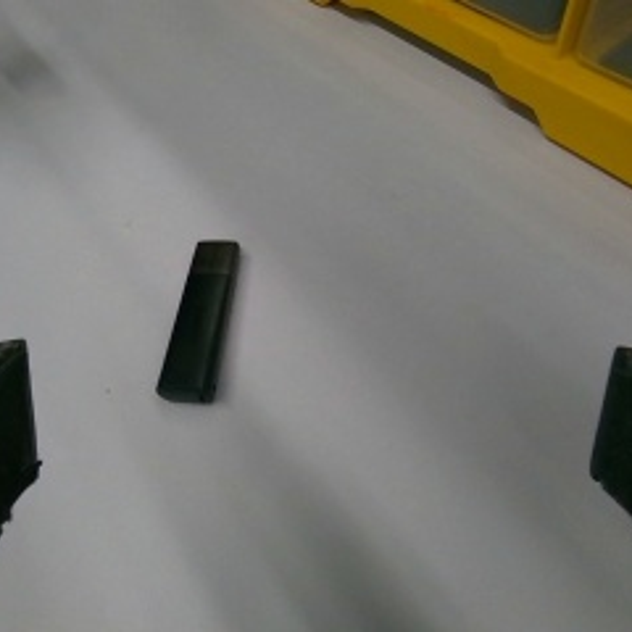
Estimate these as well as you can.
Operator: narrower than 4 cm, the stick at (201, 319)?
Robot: Yes
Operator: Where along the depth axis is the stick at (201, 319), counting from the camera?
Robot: 7.4 in.
